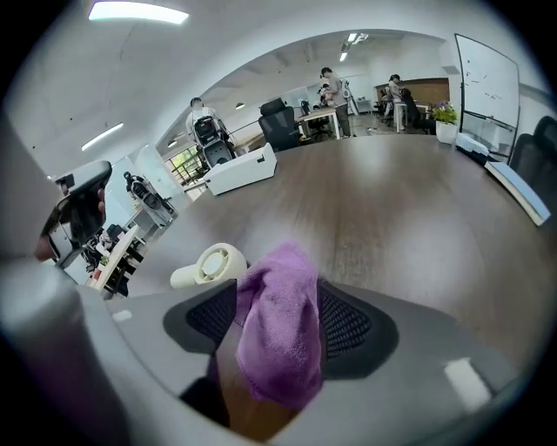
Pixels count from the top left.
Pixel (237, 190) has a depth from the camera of 432 mm.
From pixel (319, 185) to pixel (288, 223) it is 120 mm.
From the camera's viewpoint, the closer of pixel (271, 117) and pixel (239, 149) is pixel (271, 117).
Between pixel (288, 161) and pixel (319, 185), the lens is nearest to pixel (319, 185).
